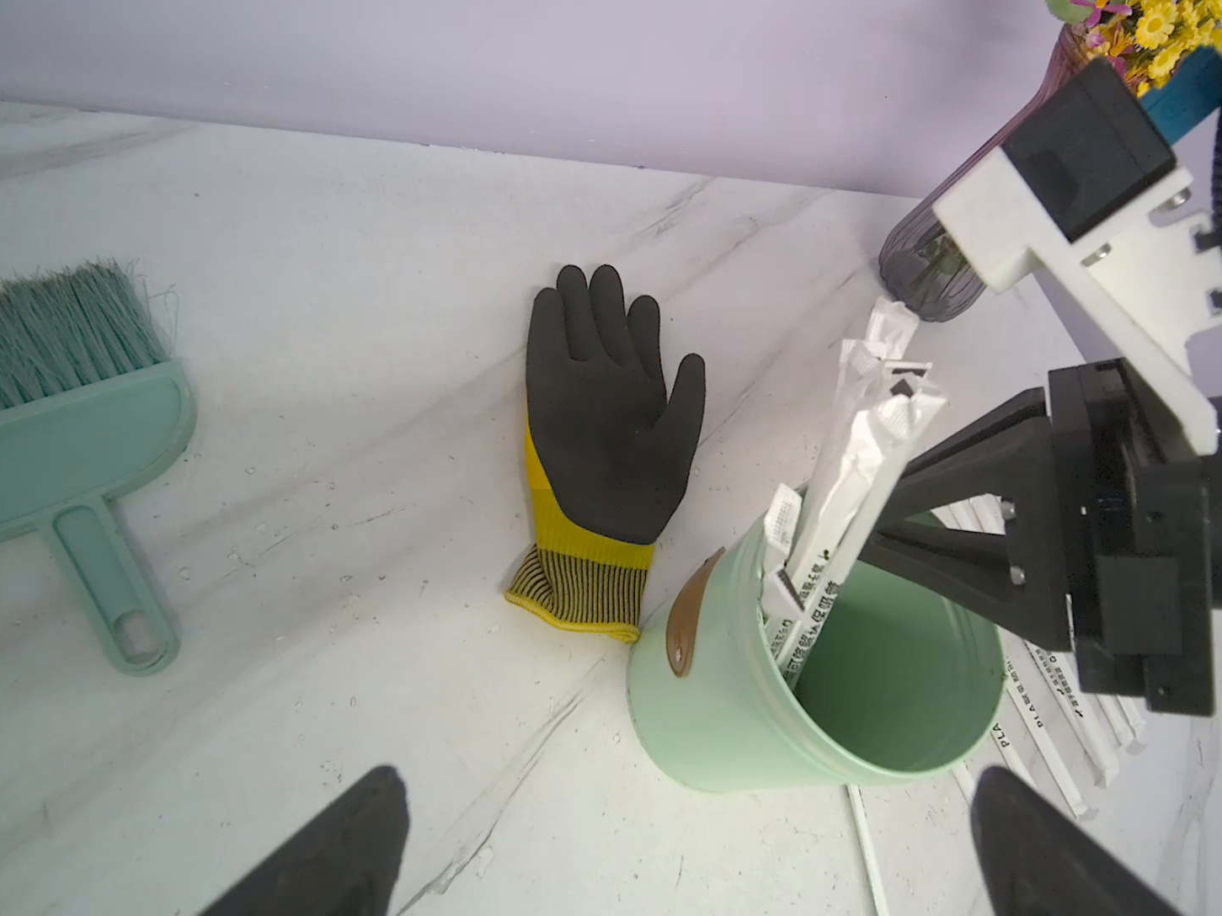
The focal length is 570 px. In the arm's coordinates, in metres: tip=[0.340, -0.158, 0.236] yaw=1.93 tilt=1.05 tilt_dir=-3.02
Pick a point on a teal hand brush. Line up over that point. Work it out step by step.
Teal hand brush: at (31, 451)
Spot straight below the gripper: (528, 824)
Gap right in the image ≈ -0.236 m
Gap up in the image ≈ 0.134 m
Image right, in the arm's axes = (cos(yaw), sin(yaw)) = (cos(1.93), sin(1.93)) = (-0.352, 0.936)
Image up, in the arm's axes = (-sin(yaw), cos(yaw)) = (-0.936, -0.352)
Move = gap right × image right + gap up × image up = -0.236 × (-0.352, 0.936) + 0.134 × (-0.936, -0.352) = (-0.042, -0.268) m
New position = tip + move = (0.340, -0.158) + (-0.042, -0.268) = (0.298, -0.426) m
Length of the move = √((-0.042)² + (-0.268)²) = 0.271 m
Lined up before moving (within 0.02 m)? 0.271 ≥ 0.02, so no
